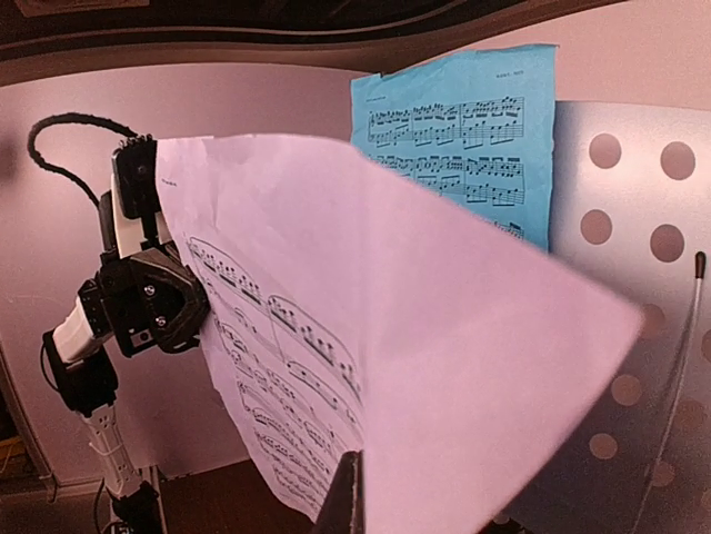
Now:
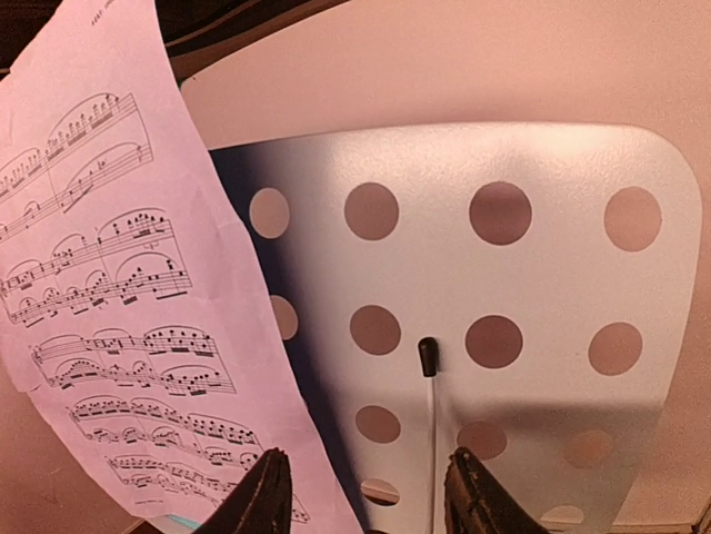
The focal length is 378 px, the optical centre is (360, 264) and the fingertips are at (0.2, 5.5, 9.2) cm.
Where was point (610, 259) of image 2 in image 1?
out of view
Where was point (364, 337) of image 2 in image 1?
[659, 247]
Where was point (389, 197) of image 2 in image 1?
[690, 153]
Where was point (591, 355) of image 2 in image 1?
out of view
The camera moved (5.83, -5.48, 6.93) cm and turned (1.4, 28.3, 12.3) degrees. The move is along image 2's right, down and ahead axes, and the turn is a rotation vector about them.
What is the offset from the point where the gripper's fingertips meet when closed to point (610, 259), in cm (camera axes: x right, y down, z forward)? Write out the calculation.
In image 1: out of view, so can't triangulate
Estimated depth: about 9.9 cm
Right of the camera: about 7.7 cm
Down from the camera: about -0.2 cm
Offset = (right, down, depth) - fingertips = (7.7, -0.2, 9.9) - (0.2, 5.5, 9.2) = (7.5, -5.7, 0.7) cm
Between the fingers? no
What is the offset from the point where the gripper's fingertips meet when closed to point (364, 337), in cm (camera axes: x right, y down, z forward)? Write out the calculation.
In image 1: (659, 247)
Lens distortion: too large to triangulate
Estimated depth: about 13.9 cm
Right of the camera = (x - centre x) * depth / focal length = (364 - 360) * 13.9 / 378 = 0.1 cm
Down from the camera = (y - centre y) * depth / focal length = (337 - 264) * 13.9 / 378 = 2.7 cm
Offset = (right, down, depth) - fingertips = (0.1, 2.7, 13.9) - (0.2, 5.5, 9.2) = (-0.1, -2.8, 4.7) cm
Between the fingers? no
